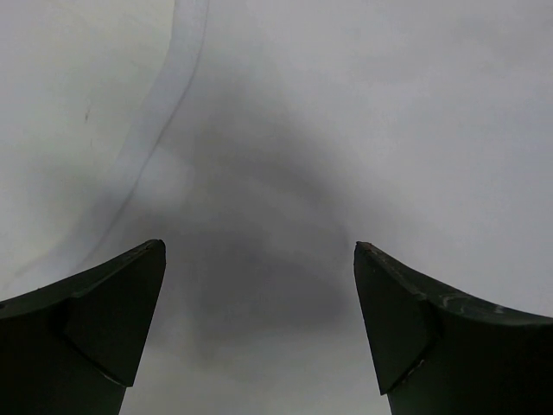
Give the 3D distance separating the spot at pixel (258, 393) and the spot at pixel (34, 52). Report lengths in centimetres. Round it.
20cm.
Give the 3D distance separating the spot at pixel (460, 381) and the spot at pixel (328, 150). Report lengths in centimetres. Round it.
11cm.
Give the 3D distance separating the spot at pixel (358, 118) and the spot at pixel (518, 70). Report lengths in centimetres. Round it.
7cm.
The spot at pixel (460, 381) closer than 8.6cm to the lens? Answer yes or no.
Yes.
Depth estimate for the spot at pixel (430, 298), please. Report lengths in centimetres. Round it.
8cm.
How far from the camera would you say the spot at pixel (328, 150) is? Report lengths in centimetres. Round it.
16cm.
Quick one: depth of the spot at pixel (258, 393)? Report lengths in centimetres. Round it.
19cm.
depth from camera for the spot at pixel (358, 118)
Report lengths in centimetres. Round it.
15cm.
